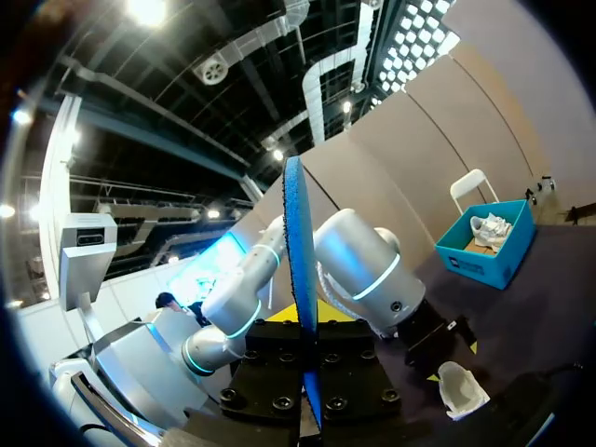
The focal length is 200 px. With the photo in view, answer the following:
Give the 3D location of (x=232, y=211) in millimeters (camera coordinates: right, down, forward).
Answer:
(-2606, -568, 6089)

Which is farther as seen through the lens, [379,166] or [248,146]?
[248,146]

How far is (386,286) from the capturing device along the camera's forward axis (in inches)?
9.63

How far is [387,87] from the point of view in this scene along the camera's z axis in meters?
4.346

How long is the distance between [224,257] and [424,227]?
7.058ft

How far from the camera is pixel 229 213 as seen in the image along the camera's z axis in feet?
19.509

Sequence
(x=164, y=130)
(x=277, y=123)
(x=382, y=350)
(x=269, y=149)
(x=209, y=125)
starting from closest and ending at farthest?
(x=382, y=350) → (x=164, y=130) → (x=209, y=125) → (x=277, y=123) → (x=269, y=149)

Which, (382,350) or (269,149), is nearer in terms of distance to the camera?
(382,350)

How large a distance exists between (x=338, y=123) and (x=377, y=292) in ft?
21.309

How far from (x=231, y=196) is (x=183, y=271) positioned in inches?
183.80

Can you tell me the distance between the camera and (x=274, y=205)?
6.492 feet

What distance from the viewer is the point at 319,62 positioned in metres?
3.460

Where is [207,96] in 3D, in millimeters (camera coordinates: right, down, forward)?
(-2237, -2851, 3054)

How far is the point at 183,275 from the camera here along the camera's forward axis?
1.848m

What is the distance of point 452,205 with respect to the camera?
1.655m

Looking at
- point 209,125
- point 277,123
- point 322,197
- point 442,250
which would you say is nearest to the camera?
point 442,250

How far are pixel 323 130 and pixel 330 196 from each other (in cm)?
510.0

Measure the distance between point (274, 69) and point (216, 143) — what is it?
2521mm

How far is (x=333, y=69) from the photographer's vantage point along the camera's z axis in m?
4.035

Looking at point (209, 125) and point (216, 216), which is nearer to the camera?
point (209, 125)

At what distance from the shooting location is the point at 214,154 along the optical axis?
4.824 meters

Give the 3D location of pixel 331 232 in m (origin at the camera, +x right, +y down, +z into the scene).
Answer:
(0.028, 0.005, 0.271)

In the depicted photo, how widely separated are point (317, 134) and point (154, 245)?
20.787 ft
